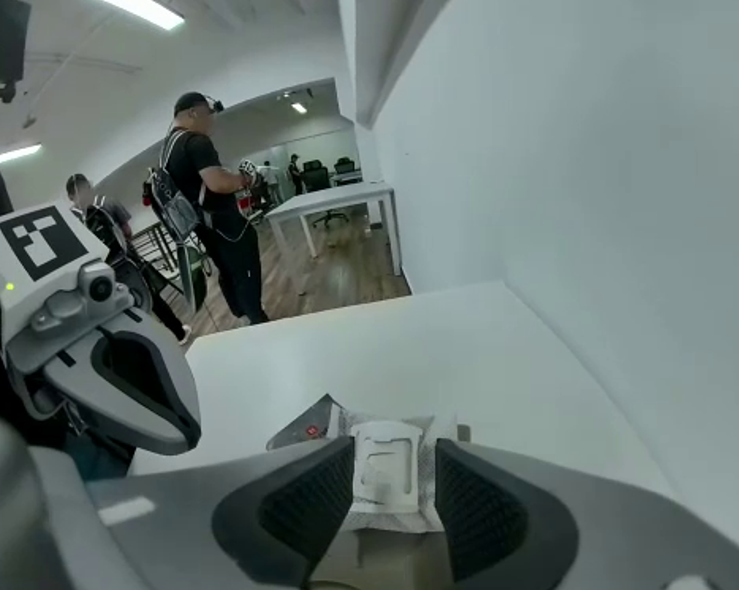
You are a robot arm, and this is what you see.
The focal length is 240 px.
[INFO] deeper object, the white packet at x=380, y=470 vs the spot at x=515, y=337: spot at x=515, y=337
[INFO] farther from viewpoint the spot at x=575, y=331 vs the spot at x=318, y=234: spot at x=318, y=234
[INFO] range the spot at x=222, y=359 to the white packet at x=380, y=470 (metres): 0.360
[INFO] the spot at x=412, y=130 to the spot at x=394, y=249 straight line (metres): 1.268
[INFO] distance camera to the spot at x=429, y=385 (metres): 0.256
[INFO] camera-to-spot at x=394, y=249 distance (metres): 2.166
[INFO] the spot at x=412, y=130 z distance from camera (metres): 0.935
